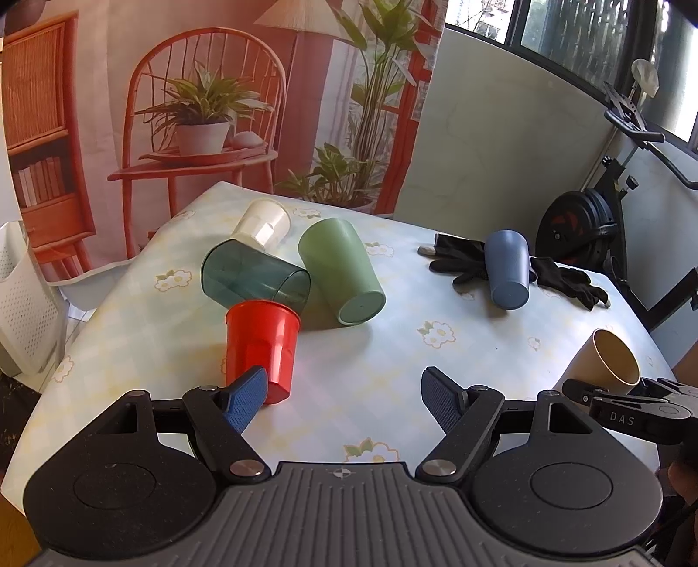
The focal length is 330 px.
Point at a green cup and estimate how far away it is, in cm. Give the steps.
Location: (330, 249)
Endpoints: (319, 221), (364, 322)
Size in the image = √((364 − 319)² + (322 − 221)²) = 111 px
Physical size ≈ 11.7 cm
Depth = focal length × physical size / size in the image = 330 × 11.7 / 111 = 34.8 cm
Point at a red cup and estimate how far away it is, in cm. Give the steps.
Location: (262, 329)
Endpoints: (227, 346), (294, 356)
Size in the image = √((294 − 227)² + (356 − 346)²) = 68 px
Physical size ≈ 5.2 cm
Depth = focal length × physical size / size in the image = 330 × 5.2 / 68 = 25.2 cm
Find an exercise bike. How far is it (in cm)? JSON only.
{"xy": [583, 229], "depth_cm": 103.3}
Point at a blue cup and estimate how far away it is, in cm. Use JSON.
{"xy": [507, 262], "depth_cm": 39.3}
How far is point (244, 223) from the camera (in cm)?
35.3
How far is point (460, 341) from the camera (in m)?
0.346
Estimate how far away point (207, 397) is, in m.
0.091
